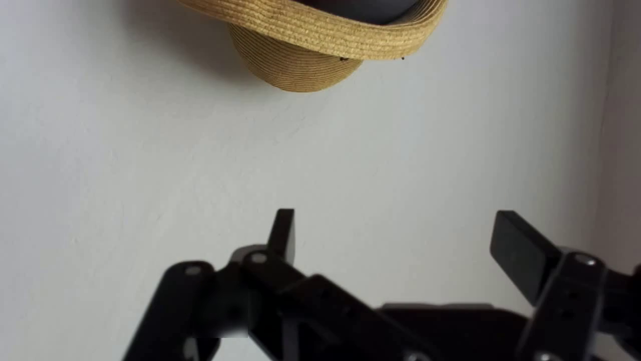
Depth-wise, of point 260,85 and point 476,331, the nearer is point 476,331.
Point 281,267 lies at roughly 11.1 cm from the camera.
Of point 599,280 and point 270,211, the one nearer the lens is point 599,280.
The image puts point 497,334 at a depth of 8.6 cm.
